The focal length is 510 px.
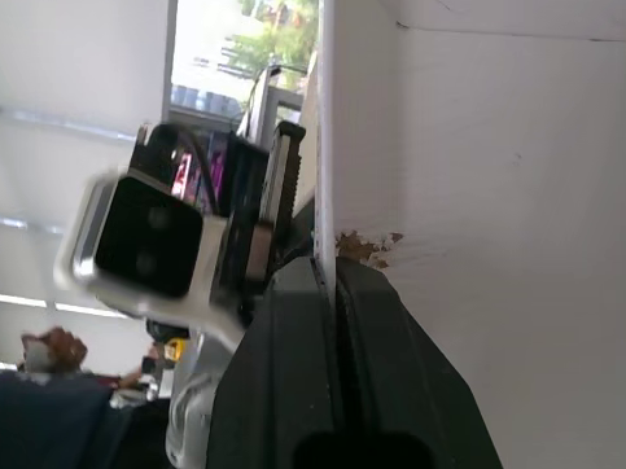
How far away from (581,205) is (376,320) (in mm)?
79

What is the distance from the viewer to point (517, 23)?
0.424 ft

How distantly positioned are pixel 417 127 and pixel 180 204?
10.6 cm

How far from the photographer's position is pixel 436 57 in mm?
122

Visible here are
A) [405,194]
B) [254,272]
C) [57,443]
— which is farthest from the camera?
[57,443]

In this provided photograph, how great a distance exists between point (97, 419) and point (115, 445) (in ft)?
0.208

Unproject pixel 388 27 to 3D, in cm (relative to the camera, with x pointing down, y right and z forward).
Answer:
(-4.8, 1.7, 11.9)

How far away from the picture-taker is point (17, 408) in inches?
35.56

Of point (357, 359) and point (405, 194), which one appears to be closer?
point (357, 359)

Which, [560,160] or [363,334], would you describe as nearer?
[363,334]

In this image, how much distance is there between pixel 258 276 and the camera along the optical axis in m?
0.198

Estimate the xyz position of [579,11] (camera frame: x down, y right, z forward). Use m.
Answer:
(-0.058, 0.069, 0.134)

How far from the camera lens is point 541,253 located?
0.122m

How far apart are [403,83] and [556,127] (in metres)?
0.040

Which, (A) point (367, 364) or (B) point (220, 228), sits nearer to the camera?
(A) point (367, 364)

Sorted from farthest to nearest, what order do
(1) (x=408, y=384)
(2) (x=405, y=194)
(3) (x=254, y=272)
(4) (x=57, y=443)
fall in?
(4) (x=57, y=443)
(3) (x=254, y=272)
(2) (x=405, y=194)
(1) (x=408, y=384)

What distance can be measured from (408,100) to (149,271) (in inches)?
4.49

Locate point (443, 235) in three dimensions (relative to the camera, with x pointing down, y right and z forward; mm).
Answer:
(0, 29, 118)

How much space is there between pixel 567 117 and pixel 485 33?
29 millimetres

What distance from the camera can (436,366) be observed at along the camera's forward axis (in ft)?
0.223

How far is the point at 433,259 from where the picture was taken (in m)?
0.117

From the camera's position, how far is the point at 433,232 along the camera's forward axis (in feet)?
0.386

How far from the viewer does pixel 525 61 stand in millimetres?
128
